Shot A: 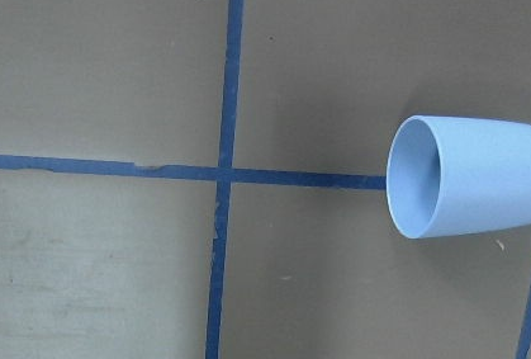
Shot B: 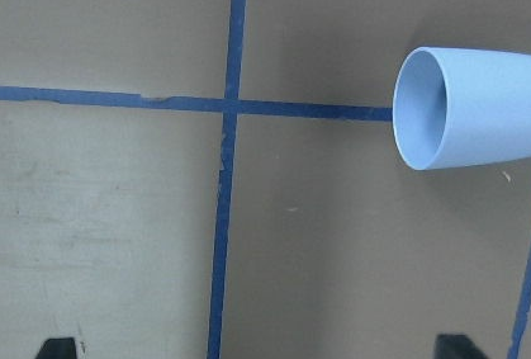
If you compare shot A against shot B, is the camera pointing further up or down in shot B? down
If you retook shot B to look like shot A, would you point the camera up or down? up
